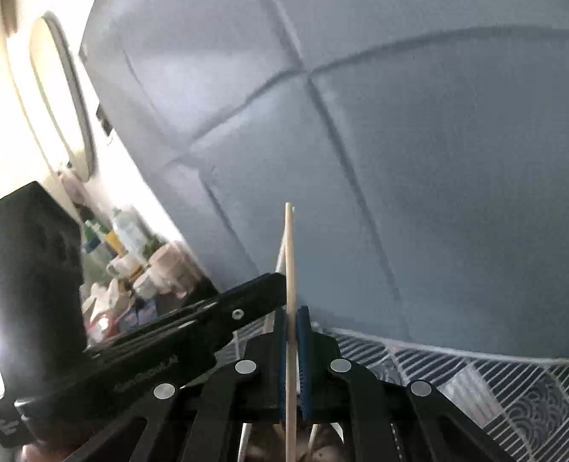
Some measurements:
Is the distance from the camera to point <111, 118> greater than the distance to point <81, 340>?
yes
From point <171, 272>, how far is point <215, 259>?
approximately 0.122 meters
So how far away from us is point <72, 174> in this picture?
approximately 0.785 meters
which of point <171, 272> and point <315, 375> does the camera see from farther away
point <171, 272>
